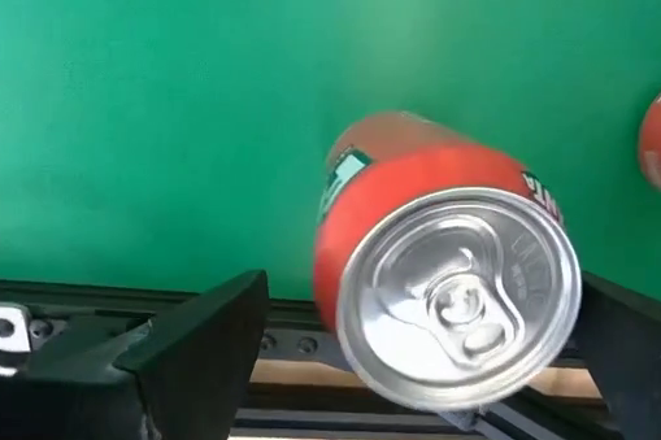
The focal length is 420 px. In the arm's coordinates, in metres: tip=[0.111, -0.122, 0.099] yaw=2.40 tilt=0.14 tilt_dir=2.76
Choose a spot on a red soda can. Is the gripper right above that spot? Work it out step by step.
Red soda can: at (447, 288)
Spot straight below the gripper: (417, 287)
Gap right in the image ≈ 0.003 m
Gap up in the image ≈ 0.008 m
Image right, in the arm's axes = (cos(yaw), sin(yaw)) = (cos(2.40), sin(2.40)) = (-0.737, 0.675)
Image up, in the arm's axes = (-sin(yaw), cos(yaw)) = (-0.675, -0.737)
Move = gap right · image right + gap up · image up = 0.003 · (-0.737, 0.675) + 0.008 · (-0.675, -0.737) = (-0.008, -0.004) m
Target = tip + move = (0.111, -0.122) + (-0.008, -0.004) = (0.103, -0.126) m
Distance to move = √((-0.008)² + (-0.004)²) = 0.009 m
Lined up (within 0.02 m)? 0.009 < 0.02, so yes
